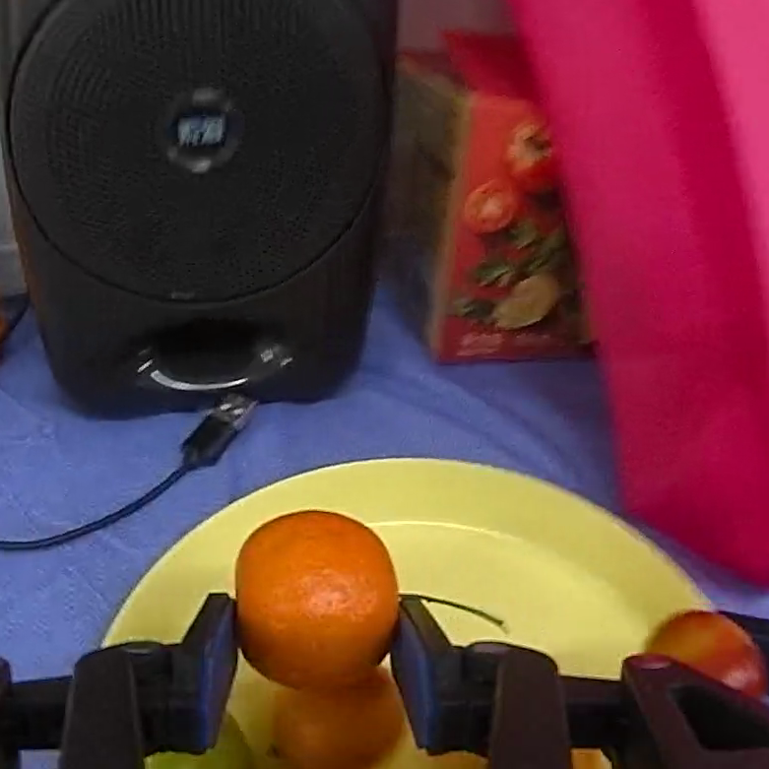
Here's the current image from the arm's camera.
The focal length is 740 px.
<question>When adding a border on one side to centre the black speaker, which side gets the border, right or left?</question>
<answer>left</answer>
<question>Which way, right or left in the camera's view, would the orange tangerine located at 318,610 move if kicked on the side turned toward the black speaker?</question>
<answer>right</answer>
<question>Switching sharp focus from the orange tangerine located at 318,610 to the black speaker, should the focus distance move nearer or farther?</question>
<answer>farther</answer>
